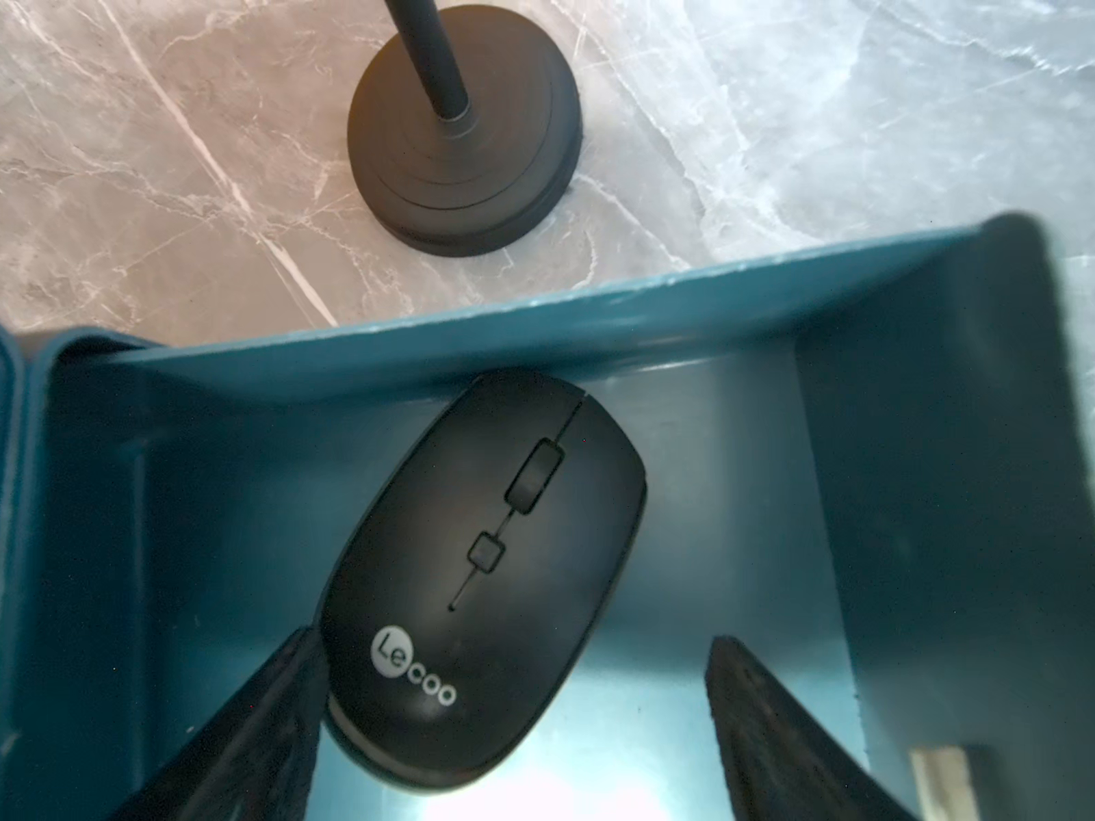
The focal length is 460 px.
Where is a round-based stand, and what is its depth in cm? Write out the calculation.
Pixel: (461, 180)
Edge pixels: (359, 190), (571, 75)
Span in the image = √((571 − 359)² + (190 − 75)²) = 241 px
Real span ≈ 11.1 cm
Depth = focal length × real span / span in the image = 460 × 11.1 / 241 = 21.2 cm
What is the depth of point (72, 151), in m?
0.265
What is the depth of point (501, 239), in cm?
21.5
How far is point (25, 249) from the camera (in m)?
0.261
